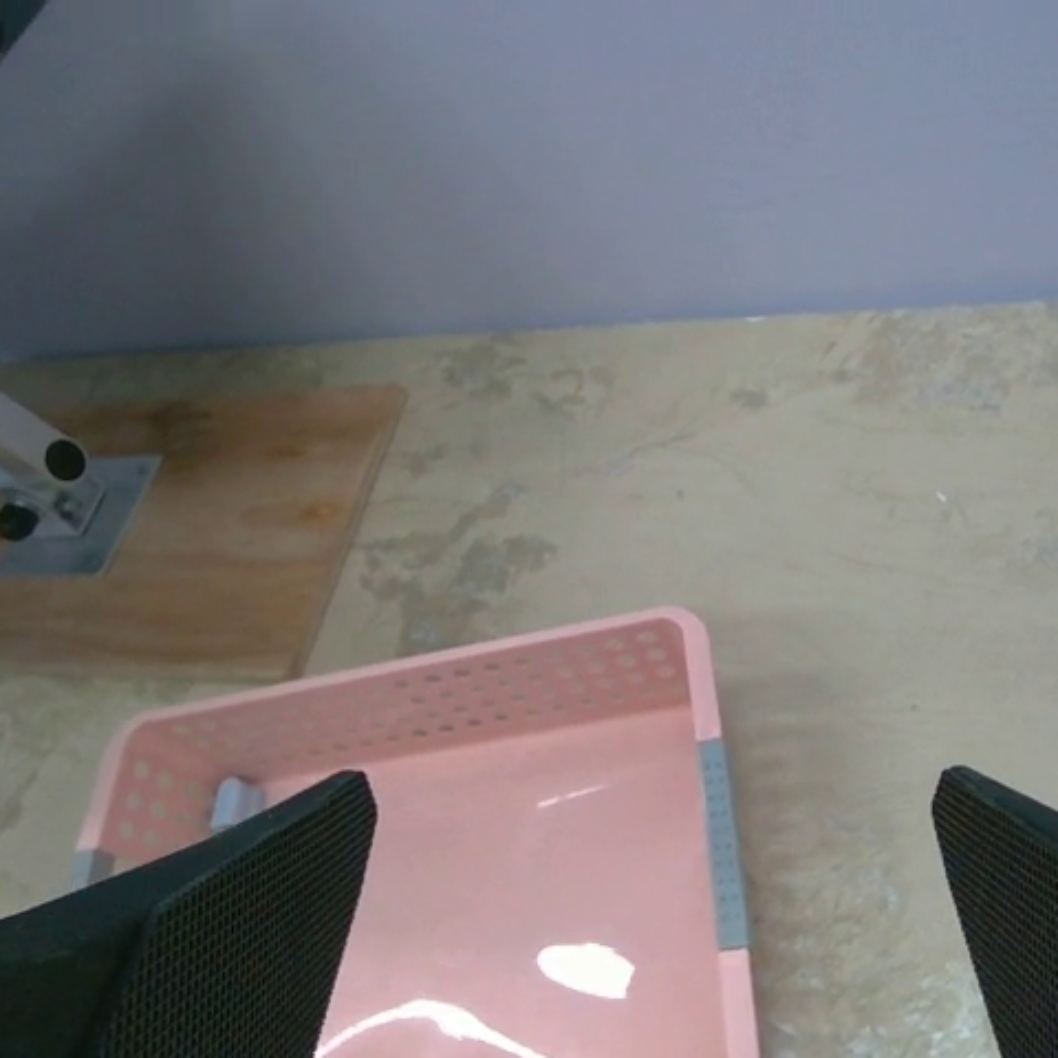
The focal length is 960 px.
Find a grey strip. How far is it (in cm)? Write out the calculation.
Location: (719, 821)
Endpoints: (714, 739), (734, 947)
Apparent size = sqrt((734 - 714)**2 + (947 - 739)**2) = 209 px
Real size ~ 7.7 cm
Depth = focal length * real size / apparent size = 960 * 7.7 / 209 = 35.4 cm
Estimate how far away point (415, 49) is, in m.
0.507
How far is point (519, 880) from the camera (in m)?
0.453
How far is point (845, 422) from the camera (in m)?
0.558
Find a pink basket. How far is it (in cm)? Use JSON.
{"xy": [552, 926], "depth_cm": 43.8}
